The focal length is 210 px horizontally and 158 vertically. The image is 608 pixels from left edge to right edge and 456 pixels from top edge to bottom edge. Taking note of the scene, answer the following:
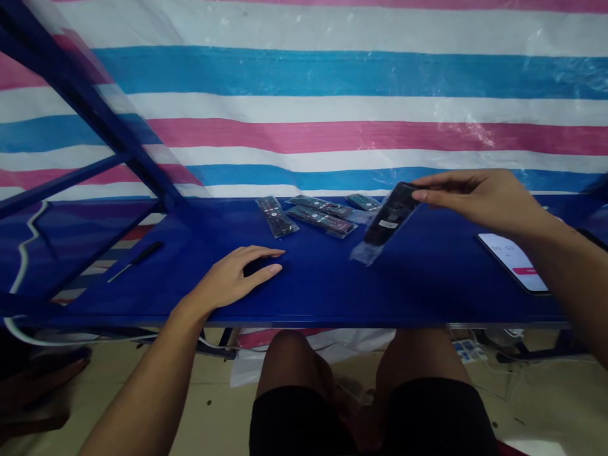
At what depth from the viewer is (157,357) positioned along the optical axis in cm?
27.0

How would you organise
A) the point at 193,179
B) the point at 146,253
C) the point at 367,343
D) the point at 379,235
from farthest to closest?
the point at 367,343 → the point at 193,179 → the point at 146,253 → the point at 379,235

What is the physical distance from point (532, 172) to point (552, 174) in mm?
47

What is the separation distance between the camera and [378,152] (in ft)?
1.547

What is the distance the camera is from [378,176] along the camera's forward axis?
50.5cm

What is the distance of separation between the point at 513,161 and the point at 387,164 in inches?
12.22

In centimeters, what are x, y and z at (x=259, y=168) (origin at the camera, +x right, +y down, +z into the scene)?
(-10.8, -19.6, 53.0)

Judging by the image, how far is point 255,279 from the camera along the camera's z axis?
1.006 ft

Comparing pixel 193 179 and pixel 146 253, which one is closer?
pixel 146 253

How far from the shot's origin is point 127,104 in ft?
1.437

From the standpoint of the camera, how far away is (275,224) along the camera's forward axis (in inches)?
18.12

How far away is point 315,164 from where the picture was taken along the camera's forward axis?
0.491 m

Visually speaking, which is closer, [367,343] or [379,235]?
[379,235]

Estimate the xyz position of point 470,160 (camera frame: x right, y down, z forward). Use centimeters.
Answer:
(41.3, -22.2, 46.9)

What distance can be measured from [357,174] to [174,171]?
453 millimetres

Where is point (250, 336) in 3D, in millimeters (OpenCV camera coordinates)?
(-253, 708, 1078)

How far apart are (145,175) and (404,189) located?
0.596 metres

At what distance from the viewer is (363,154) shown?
472 millimetres

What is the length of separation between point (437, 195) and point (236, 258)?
30.7cm

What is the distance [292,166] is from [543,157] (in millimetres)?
599

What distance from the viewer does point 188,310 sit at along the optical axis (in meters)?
0.290

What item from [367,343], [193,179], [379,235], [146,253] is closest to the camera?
[379,235]
